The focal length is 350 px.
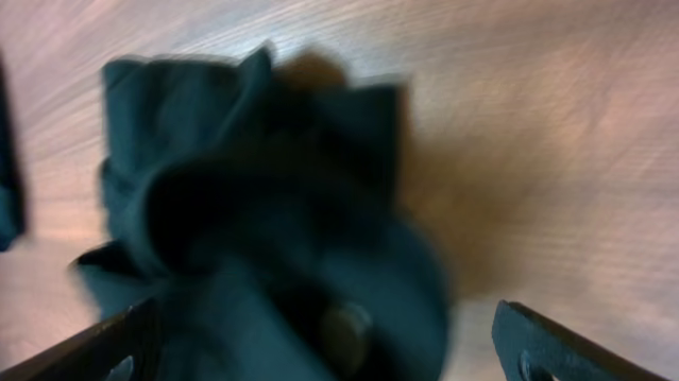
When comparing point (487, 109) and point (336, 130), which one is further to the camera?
point (336, 130)

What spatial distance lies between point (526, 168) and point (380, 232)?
61 mm

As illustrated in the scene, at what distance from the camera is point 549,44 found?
0.395 feet

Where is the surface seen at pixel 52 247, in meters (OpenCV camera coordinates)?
(-0.380, 0.076, 0.447)

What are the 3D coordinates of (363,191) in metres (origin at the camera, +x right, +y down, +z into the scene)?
(0.011, 0.000, 0.151)

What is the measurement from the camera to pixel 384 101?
0.15 meters

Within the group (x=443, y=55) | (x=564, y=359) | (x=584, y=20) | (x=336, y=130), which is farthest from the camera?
(x=336, y=130)

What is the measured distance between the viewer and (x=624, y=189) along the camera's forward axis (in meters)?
0.12

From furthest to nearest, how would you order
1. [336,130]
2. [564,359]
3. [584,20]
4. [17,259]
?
[17,259] > [336,130] > [584,20] > [564,359]

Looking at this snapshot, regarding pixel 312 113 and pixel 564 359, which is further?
pixel 312 113

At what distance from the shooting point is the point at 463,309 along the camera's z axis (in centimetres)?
15.4

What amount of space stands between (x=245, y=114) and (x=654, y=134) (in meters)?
0.15

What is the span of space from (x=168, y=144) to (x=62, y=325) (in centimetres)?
49.0

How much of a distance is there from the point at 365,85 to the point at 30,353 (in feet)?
2.63

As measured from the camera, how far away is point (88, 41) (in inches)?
11.79

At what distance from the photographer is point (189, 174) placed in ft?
0.43

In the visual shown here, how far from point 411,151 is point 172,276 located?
4.42 inches

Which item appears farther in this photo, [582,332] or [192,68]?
[192,68]

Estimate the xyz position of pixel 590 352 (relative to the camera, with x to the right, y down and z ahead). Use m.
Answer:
(0.047, 0.031, 0.065)

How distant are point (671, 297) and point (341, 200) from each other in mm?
117

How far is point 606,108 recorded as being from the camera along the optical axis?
0.12 m

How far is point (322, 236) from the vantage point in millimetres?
143

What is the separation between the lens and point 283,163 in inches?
5.51
